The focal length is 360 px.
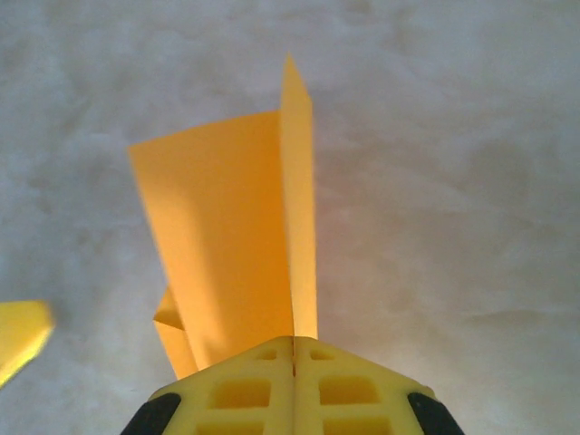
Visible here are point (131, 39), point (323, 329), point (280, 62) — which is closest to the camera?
point (323, 329)

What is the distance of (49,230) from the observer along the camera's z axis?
0.274 metres

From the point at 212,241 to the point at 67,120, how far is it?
23.3cm

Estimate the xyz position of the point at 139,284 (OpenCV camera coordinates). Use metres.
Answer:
(-0.092, 0.038, 0.215)

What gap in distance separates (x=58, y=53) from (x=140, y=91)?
0.420 feet

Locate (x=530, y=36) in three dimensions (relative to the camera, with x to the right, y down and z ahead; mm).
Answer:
(87, -67, 128)

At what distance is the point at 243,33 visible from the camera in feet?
0.647

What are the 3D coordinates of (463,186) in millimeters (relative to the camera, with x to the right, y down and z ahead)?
(65, -13, 133)

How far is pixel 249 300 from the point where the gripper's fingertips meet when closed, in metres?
0.034

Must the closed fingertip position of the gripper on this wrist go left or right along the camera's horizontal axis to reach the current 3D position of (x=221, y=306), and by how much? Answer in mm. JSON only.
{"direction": "left", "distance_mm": 25}

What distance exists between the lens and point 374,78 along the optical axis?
0.511 feet

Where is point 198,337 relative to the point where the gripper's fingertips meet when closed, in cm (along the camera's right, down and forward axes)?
(-3.4, 0.7, 3.5)

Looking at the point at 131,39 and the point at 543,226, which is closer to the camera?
the point at 543,226

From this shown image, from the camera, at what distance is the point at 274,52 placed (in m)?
0.185

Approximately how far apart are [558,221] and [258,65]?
153 mm

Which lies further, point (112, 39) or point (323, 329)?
point (112, 39)

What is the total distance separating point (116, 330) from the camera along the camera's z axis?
0.726ft

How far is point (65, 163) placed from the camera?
0.896 ft

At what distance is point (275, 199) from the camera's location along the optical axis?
0.392 ft

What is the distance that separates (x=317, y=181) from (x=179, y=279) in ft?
0.246

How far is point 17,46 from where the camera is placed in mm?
340

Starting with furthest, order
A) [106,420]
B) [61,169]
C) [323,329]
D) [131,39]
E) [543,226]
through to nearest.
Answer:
[61,169] → [131,39] → [106,420] → [323,329] → [543,226]

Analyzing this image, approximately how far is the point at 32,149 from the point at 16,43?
125 mm

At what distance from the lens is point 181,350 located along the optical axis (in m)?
0.189

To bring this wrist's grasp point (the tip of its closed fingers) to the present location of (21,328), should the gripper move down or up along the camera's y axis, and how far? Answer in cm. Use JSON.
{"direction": "down", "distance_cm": 1.9}

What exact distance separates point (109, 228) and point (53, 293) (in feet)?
0.251
